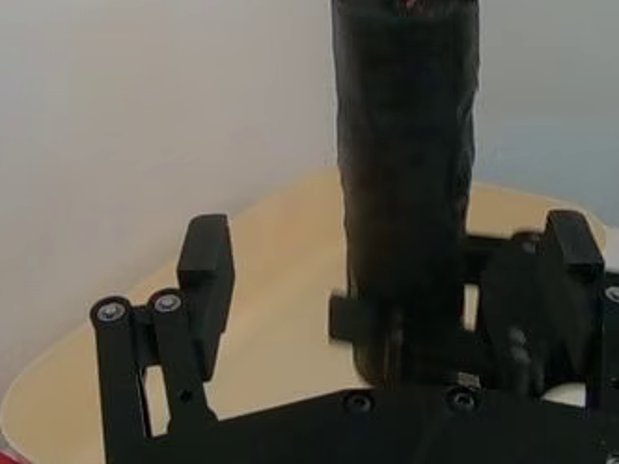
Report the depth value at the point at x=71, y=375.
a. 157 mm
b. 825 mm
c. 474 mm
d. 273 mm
c.

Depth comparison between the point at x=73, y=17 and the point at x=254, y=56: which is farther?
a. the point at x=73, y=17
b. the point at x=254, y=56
b.

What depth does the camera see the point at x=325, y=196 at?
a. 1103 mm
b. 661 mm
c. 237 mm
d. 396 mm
b.

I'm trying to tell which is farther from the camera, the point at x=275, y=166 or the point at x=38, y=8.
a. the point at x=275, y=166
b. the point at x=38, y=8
a.

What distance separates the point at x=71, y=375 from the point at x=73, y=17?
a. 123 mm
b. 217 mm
b.

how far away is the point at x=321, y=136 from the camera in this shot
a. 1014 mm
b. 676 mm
b.

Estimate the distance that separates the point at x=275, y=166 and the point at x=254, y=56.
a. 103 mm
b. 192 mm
a.

